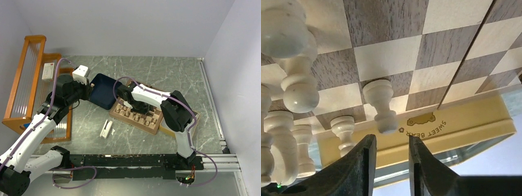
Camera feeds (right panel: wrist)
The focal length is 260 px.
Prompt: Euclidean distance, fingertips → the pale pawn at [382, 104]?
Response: 2.2 centimetres

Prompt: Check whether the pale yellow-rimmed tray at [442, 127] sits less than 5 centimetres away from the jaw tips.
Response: no

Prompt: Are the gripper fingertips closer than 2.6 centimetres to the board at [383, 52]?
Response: no

